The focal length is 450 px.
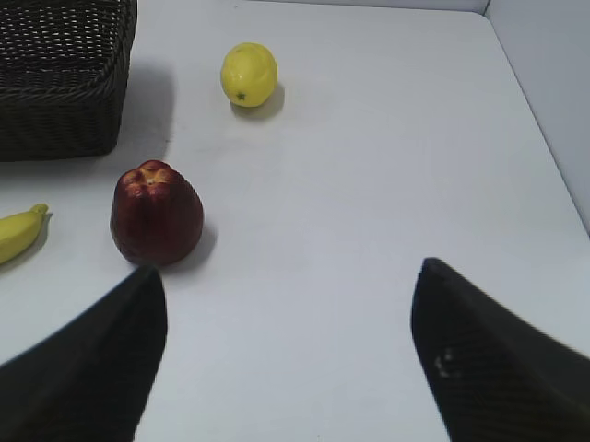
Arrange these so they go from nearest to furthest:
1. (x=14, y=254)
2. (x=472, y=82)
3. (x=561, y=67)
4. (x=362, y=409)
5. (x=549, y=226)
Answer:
(x=362, y=409)
(x=14, y=254)
(x=549, y=226)
(x=561, y=67)
(x=472, y=82)

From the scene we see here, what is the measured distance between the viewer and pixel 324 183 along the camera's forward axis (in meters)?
0.434

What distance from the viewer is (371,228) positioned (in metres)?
0.403

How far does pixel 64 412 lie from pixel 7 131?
389mm

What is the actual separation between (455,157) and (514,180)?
59 millimetres

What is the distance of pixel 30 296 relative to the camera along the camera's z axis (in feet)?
1.163

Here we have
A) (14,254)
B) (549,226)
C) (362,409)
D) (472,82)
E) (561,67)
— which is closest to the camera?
(362,409)

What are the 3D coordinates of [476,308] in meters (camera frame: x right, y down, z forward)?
(0.037, 0.021, 0.094)

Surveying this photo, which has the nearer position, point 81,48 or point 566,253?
point 566,253

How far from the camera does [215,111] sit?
1.611 feet

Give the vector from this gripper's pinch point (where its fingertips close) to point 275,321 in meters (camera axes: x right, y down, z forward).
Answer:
(-0.016, 0.065, 0.227)

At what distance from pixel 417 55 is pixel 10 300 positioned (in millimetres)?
499

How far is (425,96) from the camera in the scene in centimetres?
51.8

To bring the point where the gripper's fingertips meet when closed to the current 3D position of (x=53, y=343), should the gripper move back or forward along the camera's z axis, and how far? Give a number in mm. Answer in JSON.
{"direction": "back", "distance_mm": 41}

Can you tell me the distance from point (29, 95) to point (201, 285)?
19.9 cm

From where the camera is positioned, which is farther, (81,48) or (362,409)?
(81,48)

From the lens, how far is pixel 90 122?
1.283 feet

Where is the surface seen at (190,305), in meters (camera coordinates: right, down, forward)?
(-0.083, 0.079, 0.354)

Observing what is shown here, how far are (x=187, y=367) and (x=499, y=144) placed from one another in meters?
0.372

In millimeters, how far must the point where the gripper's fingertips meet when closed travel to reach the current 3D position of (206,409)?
227

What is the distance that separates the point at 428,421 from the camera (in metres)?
0.309

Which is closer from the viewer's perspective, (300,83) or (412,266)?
(412,266)

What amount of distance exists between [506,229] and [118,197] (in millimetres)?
328

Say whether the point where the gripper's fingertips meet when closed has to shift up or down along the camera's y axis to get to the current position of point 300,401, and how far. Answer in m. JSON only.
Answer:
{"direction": "down", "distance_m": 0.111}

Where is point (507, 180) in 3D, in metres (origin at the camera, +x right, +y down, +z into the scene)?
(0.205, -0.024, 0.444)

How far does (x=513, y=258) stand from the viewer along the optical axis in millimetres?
390

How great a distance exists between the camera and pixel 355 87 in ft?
1.715
